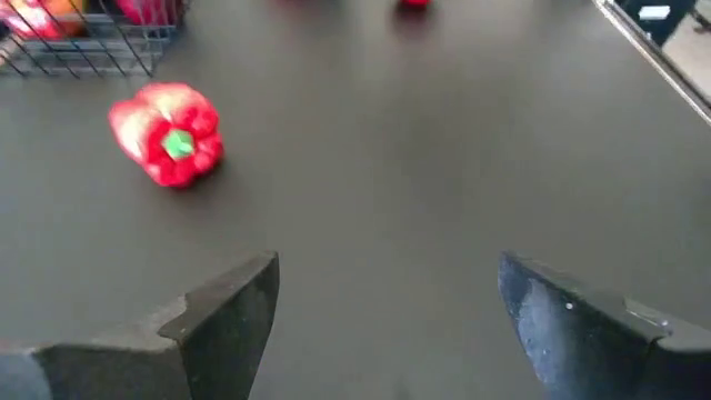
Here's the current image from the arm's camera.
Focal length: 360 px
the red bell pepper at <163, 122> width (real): 6.4 cm
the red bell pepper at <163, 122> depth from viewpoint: 23.8 cm
